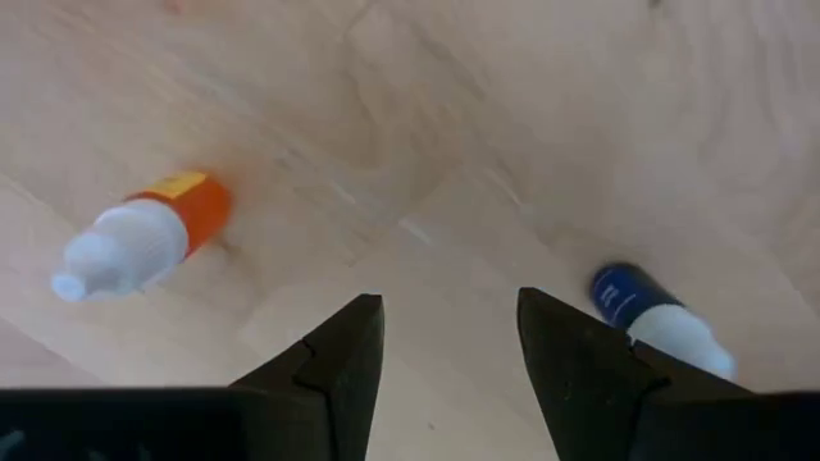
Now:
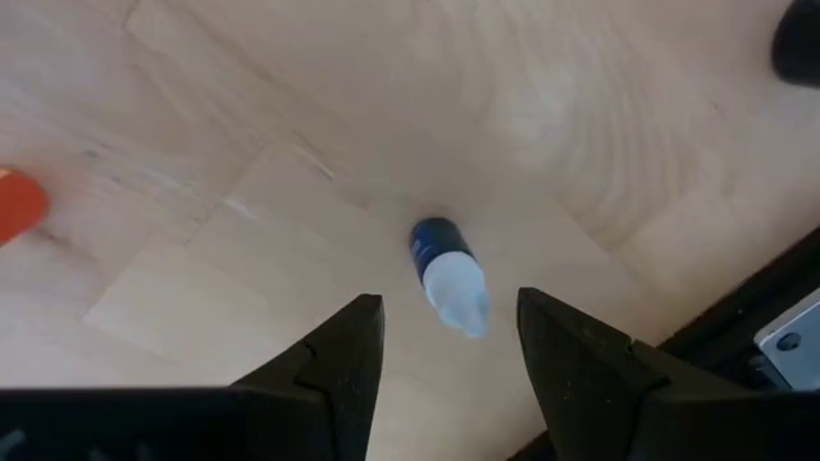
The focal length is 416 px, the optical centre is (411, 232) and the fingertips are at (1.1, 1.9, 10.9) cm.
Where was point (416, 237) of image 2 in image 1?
[606, 283]
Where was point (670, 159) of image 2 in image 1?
out of view
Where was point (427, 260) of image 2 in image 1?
[636, 310]
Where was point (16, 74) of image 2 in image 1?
[235, 78]
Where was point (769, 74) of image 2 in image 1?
out of view
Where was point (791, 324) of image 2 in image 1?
out of view
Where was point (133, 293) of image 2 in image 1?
[287, 312]
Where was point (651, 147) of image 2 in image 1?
out of view
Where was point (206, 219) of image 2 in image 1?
[378, 240]
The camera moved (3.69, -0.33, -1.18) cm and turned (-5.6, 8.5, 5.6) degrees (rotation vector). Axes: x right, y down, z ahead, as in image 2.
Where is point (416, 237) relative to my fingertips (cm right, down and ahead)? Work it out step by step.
Match in image 1: (606, 283)
Lens distortion: small
Without the rotation = (606, 283) rotated by (5.6, -8.5, -5.6) degrees = (536, 225)
Disparity in x = 536 - 416 = 120 px
Pixels from centre = 536 - 411 = 125 px
Depth = (focal length · move right - pixels from centre · move ahead) / disparity = (416 · 3.69 - 125 · (-1.18)) / 120 = (1535.04 - (-147.5)) / 120 = 1682.54 / 120 = 14.0 cm
Right of the camera = (x - centre x) · depth / focal length = (416 - 411) · 14.0 / 416 = 0.2 cm
Down from the camera = (y - centre y) · depth / focal length = (237 - 232) · 14.0 / 416 = 0.2 cm
From the fingertips = (right, down, depth) - fingertips = (0.2, 0.2, 14.0) - (1.1, 1.9, 10.9) = (-0.9, -1.7, 3.1) cm
If I closed now, would that point be between the fingertips? no
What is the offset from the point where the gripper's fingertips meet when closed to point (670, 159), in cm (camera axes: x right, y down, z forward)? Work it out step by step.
Match in image 1: out of view, so can't triangulate
Estimated depth ≈ 14.8 cm
Right of the camera = (x - centre x) · depth / focal length = (670 - 411) · 14.8 / 416 = 9.2 cm
Down from the camera = (y - centre y) · depth / focal length = (159 - 232) · 14.8 / 416 = -2.6 cm
From the fingertips = (right, down, depth) - fingertips = (9.2, -2.6, 14.8) - (1.1, 1.9, 10.9) = (8.1, -4.5, 3.9) cm
If I closed now, would that point be between the fingertips? no
